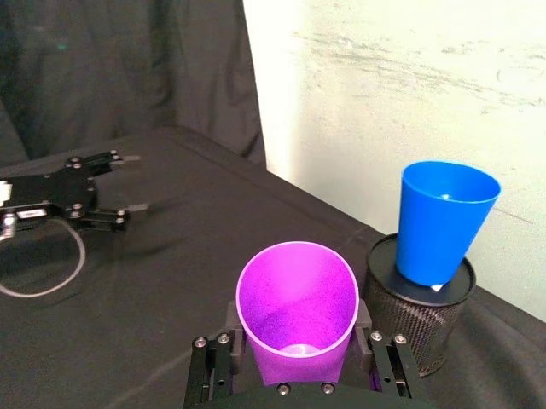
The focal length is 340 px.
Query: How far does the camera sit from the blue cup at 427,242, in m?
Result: 0.233 metres
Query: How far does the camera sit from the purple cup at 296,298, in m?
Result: 0.176 metres
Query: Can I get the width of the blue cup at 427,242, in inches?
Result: 2.1 inches
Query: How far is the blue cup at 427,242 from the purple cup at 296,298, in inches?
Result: 4.5 inches
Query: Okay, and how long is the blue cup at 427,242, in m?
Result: 0.095 metres
